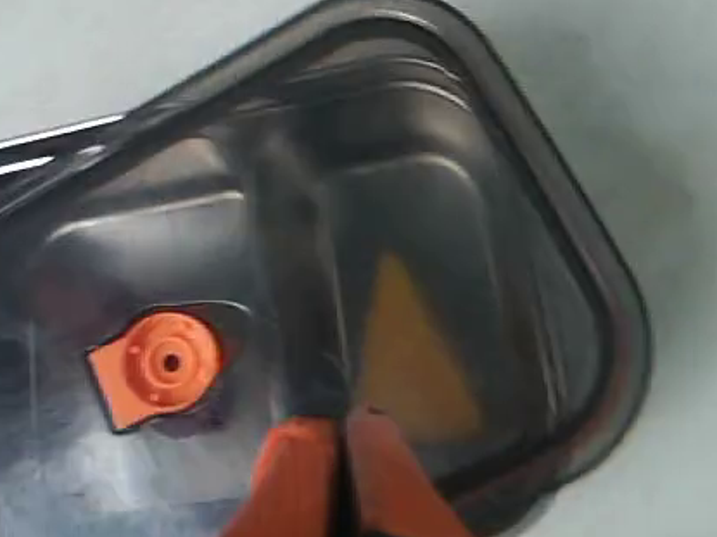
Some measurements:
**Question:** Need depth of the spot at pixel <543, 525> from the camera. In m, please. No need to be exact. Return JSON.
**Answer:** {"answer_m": 0.30}

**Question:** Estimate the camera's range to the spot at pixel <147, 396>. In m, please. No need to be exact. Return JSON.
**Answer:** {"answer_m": 0.26}

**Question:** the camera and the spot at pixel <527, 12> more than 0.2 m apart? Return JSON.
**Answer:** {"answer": true}

